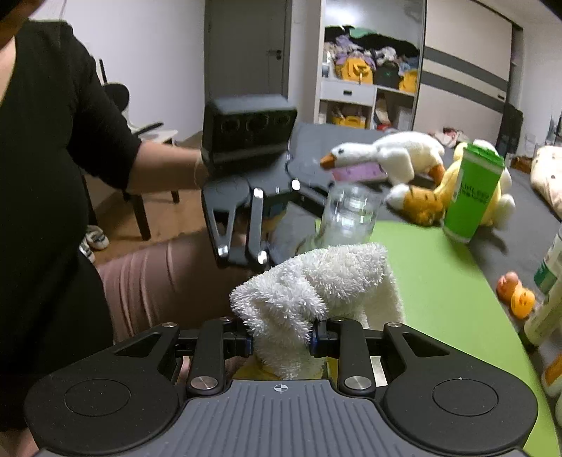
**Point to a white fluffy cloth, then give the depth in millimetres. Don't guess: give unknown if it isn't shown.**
column 316, row 281, 105 mm

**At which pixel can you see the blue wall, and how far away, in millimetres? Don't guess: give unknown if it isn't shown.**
unknown

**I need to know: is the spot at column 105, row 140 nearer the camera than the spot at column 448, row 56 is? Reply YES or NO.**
YES

